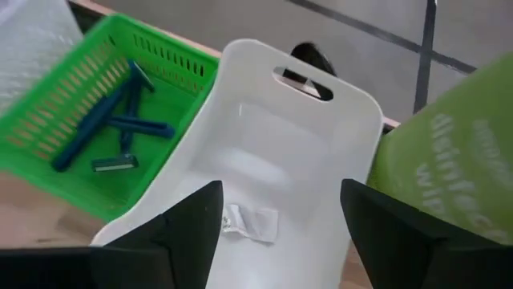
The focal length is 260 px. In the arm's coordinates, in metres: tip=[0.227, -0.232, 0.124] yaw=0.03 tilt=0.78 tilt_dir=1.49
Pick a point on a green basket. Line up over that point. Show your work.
Green basket: pixel (38, 124)
Spot straight below the gripper: (256, 226)
Error right in the picture ≈ -0.177 m
Error up in the picture ≈ 0.069 m
Picture right, in the arm's axes = (cos(yaw), sin(yaw)) = (cos(0.03), sin(0.03)) = (1.000, 0.030)
Picture up, in the arm's axes = (-sin(yaw), cos(yaw)) = (-0.030, 1.000)
Move = error right · picture right + error up · picture up = -0.177 · (1.000, 0.030) + 0.069 · (-0.030, 1.000) = (-0.179, 0.064) m
New position = tip + move = (0.227, -0.232) + (-0.179, 0.064) = (0.048, -0.168) m
Length of the move = √((-0.179)² + 0.064²) = 0.190 m
Lined up already (within 0.02 m)? 0.190 ≥ 0.02, so no
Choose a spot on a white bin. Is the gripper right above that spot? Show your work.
White bin: pixel (276, 141)
Spot straight below the gripper: (256, 226)
Error right in the picture ≈ 0.019 m
Error up in the picture ≈ 0.082 m
Picture right, in the arm's axes = (cos(yaw), sin(yaw)) = (cos(0.03), sin(0.03)) = (1.000, 0.030)
Picture up, in the arm's axes = (-sin(yaw), cos(yaw)) = (-0.030, 1.000)
Move = error right · picture right + error up · picture up = 0.019 · (1.000, 0.030) + 0.082 · (-0.030, 1.000) = (0.017, 0.083) m
New position = tip + move = (0.227, -0.232) + (0.017, 0.083) = (0.244, -0.149) m
Length of the move = √(0.017² + 0.083²) = 0.085 m
Lined up (within 0.02 m)? 0.085 ≥ 0.02, so no
